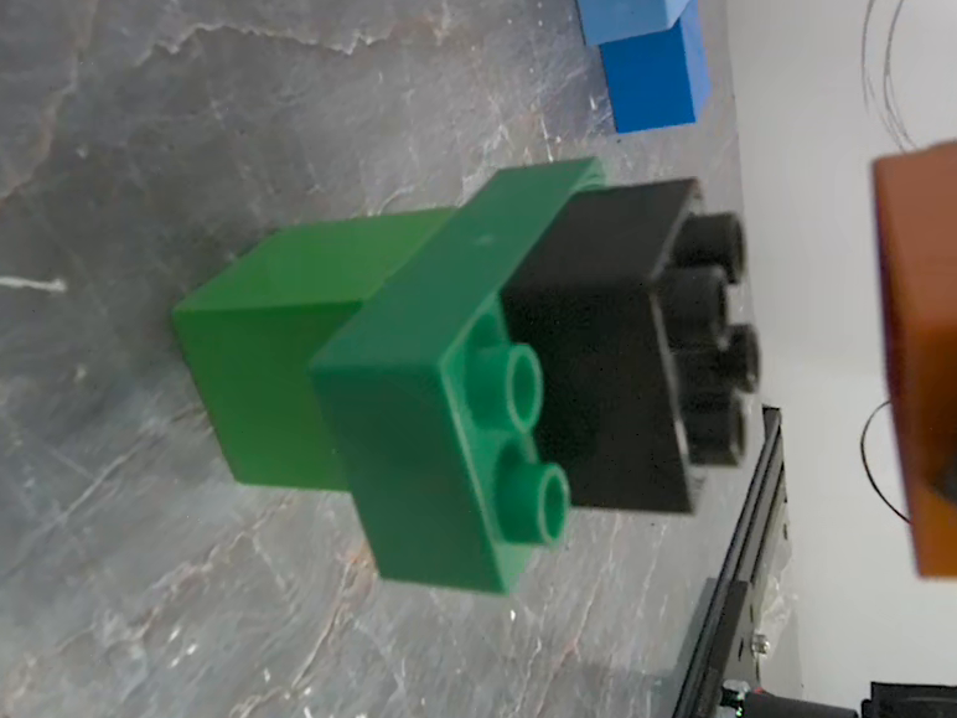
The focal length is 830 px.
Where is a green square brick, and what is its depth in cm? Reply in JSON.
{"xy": [423, 381], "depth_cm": 9.2}
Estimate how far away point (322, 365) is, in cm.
9.8
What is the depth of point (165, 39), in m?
0.132
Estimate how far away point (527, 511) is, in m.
0.097
